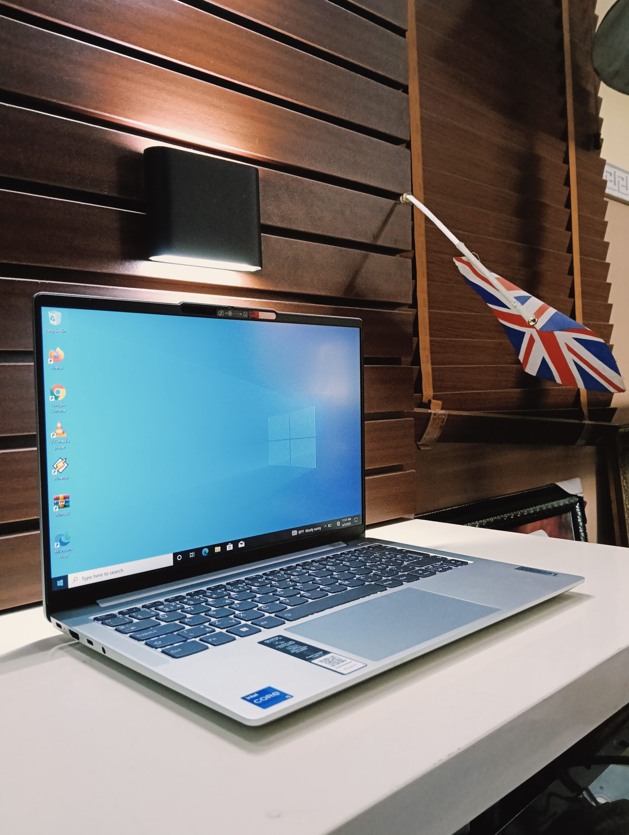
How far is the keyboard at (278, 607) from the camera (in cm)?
49.0
